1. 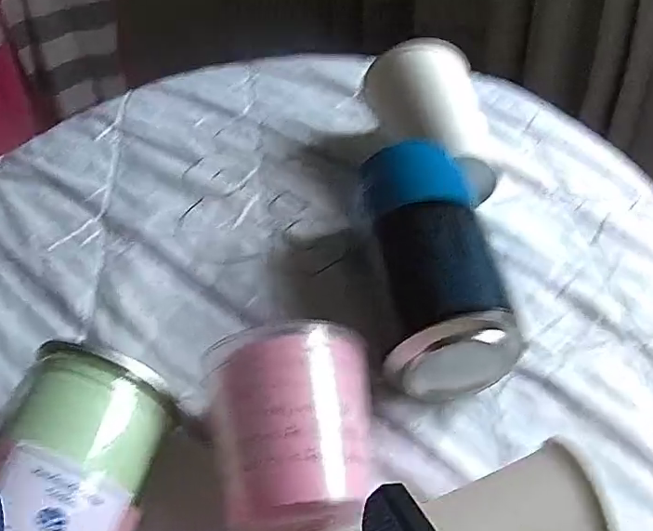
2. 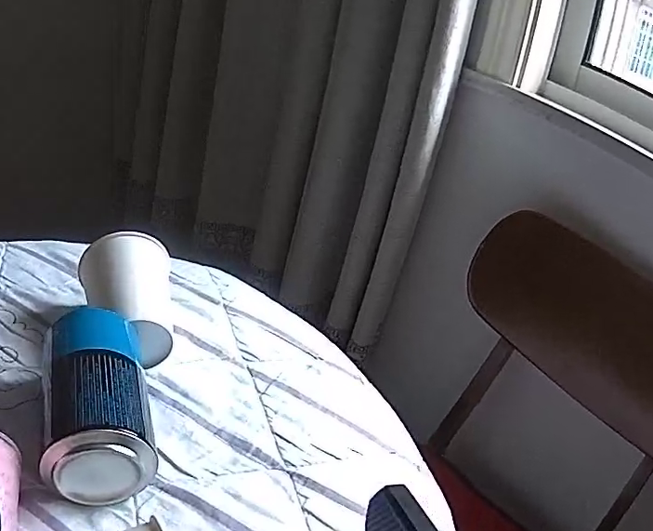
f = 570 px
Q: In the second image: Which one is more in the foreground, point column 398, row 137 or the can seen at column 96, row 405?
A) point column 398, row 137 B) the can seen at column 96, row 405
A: B
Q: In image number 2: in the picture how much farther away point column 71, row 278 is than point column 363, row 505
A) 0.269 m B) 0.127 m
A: B
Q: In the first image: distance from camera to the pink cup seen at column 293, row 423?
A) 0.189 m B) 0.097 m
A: A
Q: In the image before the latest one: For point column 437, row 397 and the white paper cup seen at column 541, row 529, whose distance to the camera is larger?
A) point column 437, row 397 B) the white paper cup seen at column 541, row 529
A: A
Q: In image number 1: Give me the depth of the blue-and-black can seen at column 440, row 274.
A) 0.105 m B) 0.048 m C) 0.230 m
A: C
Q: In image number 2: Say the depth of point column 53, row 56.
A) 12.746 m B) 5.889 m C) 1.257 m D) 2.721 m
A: C
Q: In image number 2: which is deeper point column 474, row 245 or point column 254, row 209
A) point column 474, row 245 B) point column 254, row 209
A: B
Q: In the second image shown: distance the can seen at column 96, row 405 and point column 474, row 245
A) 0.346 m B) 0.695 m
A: B
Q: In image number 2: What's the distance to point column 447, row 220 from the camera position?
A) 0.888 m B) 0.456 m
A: A
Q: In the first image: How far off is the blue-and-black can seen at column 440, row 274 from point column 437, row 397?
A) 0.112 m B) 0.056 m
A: B
